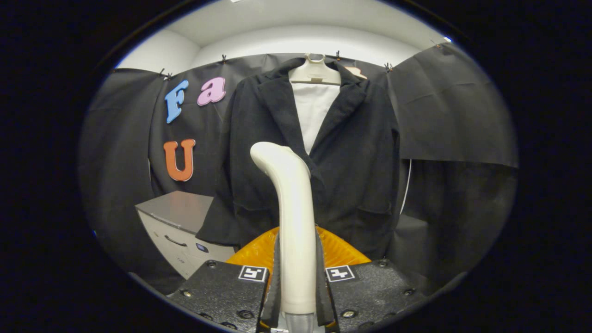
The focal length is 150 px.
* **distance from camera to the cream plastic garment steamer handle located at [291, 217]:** 10.8 centimeters
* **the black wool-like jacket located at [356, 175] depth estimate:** 28.6 centimeters
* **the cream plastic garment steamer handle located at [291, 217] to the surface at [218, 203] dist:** 32.0 centimeters
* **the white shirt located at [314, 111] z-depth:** 29.2 centimeters
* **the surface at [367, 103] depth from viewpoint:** 29.4 centimeters
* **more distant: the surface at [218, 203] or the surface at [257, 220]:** the surface at [218, 203]
